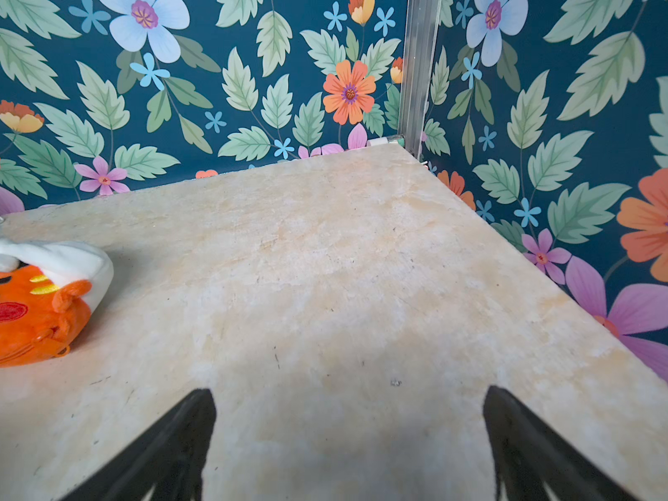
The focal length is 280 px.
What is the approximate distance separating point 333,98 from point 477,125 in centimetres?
21.4

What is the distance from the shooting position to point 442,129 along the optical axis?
0.423m

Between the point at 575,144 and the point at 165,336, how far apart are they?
15.48 inches

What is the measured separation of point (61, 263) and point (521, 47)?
0.445 meters

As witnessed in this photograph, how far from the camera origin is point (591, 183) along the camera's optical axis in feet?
0.823

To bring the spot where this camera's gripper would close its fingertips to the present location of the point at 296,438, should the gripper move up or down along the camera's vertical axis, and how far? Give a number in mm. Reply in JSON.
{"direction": "down", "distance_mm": 59}

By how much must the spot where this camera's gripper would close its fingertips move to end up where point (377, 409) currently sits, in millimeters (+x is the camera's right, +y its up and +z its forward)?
(27, -48, 89)

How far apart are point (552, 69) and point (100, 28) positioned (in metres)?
0.483

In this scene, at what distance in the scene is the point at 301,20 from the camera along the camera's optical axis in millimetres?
370

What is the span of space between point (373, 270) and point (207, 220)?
21.2 cm

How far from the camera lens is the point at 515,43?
11.34 inches

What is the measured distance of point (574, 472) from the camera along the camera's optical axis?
0.061m

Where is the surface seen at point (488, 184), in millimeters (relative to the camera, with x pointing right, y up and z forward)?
(200, 80, 360)

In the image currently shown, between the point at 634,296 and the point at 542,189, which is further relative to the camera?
the point at 542,189

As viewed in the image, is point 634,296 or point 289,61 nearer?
point 634,296

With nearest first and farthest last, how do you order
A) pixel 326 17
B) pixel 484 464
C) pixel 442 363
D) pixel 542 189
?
1. pixel 484 464
2. pixel 442 363
3. pixel 542 189
4. pixel 326 17

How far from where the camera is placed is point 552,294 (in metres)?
0.247

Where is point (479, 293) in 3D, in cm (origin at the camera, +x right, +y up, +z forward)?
(12.9, -3.5, 24.9)

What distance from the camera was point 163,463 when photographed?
7.3 centimetres

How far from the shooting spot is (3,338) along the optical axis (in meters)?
0.179

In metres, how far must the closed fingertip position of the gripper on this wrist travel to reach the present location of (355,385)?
0.109

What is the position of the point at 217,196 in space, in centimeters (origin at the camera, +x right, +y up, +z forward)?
(-15.9, 6.9, 38.5)

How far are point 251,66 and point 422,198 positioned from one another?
11.27 inches

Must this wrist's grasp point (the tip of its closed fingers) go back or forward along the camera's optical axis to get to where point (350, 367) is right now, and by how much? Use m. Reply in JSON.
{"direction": "forward", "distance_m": 0.109}

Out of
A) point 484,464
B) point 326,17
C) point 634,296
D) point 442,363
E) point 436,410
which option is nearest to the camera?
point 484,464

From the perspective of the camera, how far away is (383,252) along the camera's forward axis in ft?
0.952
